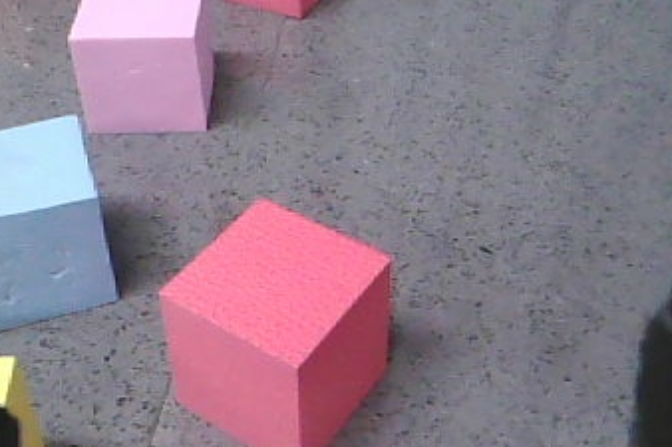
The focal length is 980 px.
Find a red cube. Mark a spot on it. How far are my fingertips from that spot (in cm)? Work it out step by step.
Where the fingertips would meet: at (322, 404), depth ~ 11.7 cm
Red cube: at (279, 312), depth ~ 33.4 cm
Ahead = object depth - fingertip depth = 33.4 - 11.7 = 21.7 cm
Right of the fingertips ~ -0.9 cm
Down from the fingertips ~ 2.9 cm
Straight-line distance = sqrt(ahead**2 + right**2 + down**2) = sqrt(21.7**2 + (-0.9)**2 + 2.9**2) = 21.9 cm
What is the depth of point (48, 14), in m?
0.617
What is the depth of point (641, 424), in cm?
11.2
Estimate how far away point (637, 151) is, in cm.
49.5
